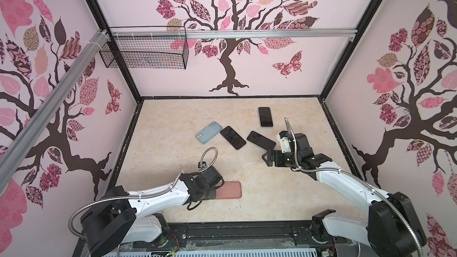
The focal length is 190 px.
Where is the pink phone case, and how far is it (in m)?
(265, 119), 1.140 m
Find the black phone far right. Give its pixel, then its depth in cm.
(263, 142), 103.6 cm
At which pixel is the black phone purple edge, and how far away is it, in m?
(237, 144), 1.001 m
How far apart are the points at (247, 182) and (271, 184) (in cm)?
10.7
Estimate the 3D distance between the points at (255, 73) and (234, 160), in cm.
54.3
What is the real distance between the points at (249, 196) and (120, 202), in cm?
55.2
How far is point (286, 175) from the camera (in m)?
0.915
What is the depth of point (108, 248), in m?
0.443
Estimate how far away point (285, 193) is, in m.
0.867
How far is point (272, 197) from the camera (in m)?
0.850
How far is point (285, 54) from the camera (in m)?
1.076
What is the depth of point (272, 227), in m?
0.784
